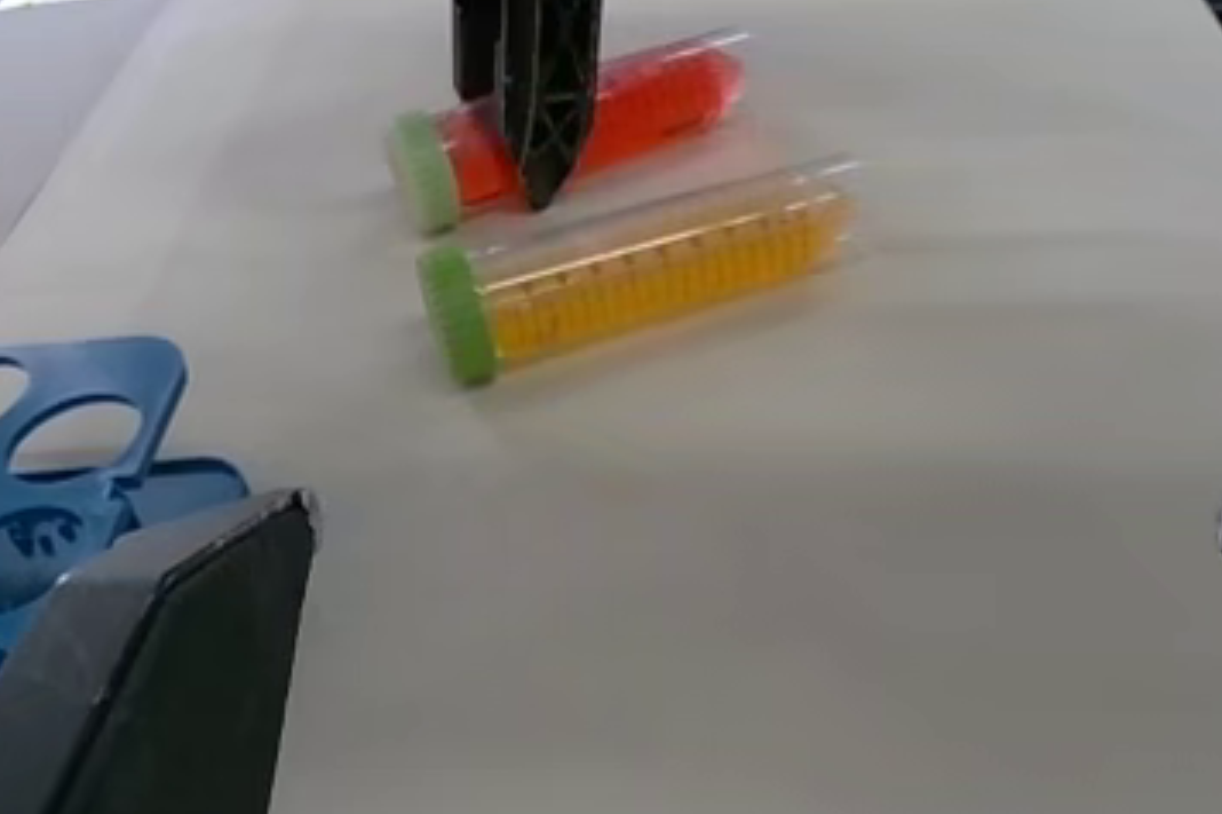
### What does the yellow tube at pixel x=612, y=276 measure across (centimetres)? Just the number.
3.0

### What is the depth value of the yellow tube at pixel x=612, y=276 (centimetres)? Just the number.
35.5

